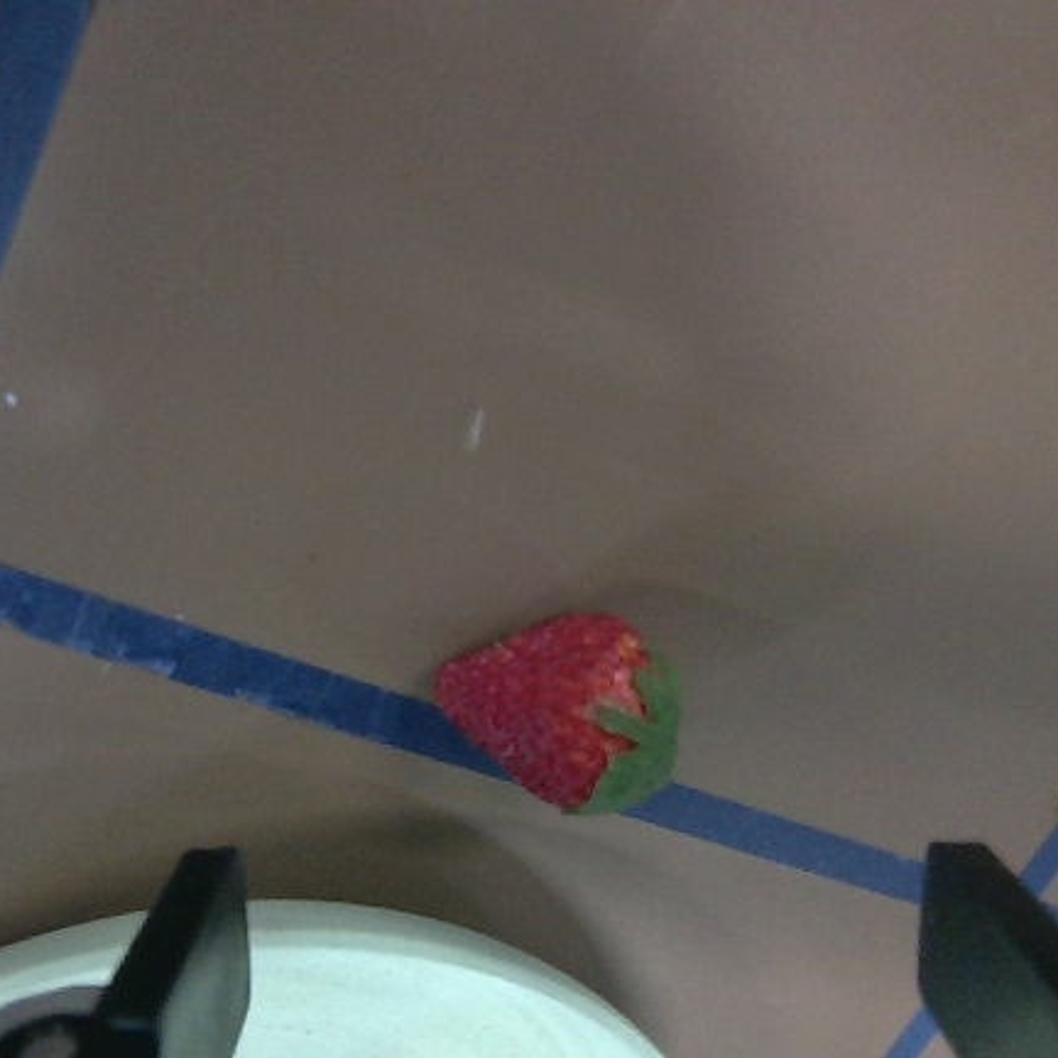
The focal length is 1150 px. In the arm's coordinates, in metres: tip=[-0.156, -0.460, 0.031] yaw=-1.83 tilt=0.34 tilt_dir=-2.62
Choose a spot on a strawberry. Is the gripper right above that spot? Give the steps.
Strawberry: pixel (562, 711)
Spot straight below the gripper: (558, 805)
Gap right in the image ≈ 0.001 m
Gap up in the image ≈ 0.015 m
Image right, in the arm's axes = (cos(yaw), sin(yaw)) = (cos(-1.83), sin(-1.83)) = (-0.256, -0.967)
Image up, in the arm's axes = (-sin(yaw), cos(yaw)) = (0.967, -0.256)
Move = gap right * image right + gap up * image up = 0.001 * (-0.256, -0.967) + 0.015 * (0.967, -0.256) = (0.014, -0.005) m
New position = tip + move = (-0.156, -0.460) + (0.014, -0.005) = (-0.142, -0.465) m
Distance to move = sqrt(0.014^2 + (-0.005)^2) = 0.015 m
Lined up (within 0.02 m)? 0.015 < 0.02, so yes
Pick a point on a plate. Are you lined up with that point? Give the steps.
Plate: pixel (410, 1042)
Spot straight below the gripper: (558, 805)
Gap right in the image ≈ -0.023 m
Gap up in the image ≈ -0.062 m
Image right, in the arm's axes = (cos(yaw), sin(yaw)) = (cos(-1.83), sin(-1.83)) = (-0.256, -0.967)
Image up, in the arm's axes = (-sin(yaw), cos(yaw)) = (0.967, -0.256)
Move = gap right * image right + gap up * image up = -0.023 * (-0.256, -0.967) + (-0.062) * (0.967, -0.256) = (-0.054, 0.038) m
New position = tip + move = (-0.156, -0.460) + (-0.054, 0.038) = (-0.210, -0.422) m
Distance to move = sqrt((-0.054)^2 + 0.038^2) = 0.066 m
Lined up (within 0.02 m)? 0.066 >= 0.02, so no
